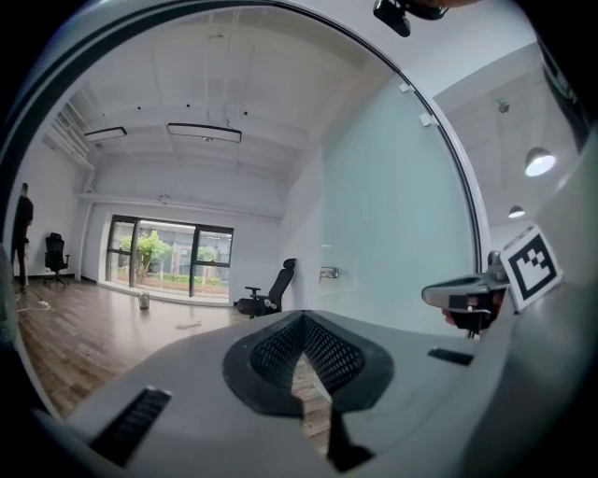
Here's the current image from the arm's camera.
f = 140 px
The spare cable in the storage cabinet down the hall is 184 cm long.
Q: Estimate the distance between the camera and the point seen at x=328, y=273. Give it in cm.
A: 95cm
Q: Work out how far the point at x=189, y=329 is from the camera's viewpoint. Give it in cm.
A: 155cm
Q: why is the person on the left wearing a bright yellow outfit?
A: They're not, the person on the left is wearing dark clothes.
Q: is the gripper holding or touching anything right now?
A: Nothing visible between the fingers
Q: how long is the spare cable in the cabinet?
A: 184 cm
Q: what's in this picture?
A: A fisheye gripper-camera view of a mostly empty white room with a wood-look floor, a wide window, black office chairs, a frosted glass panel and someone standing at the far left.
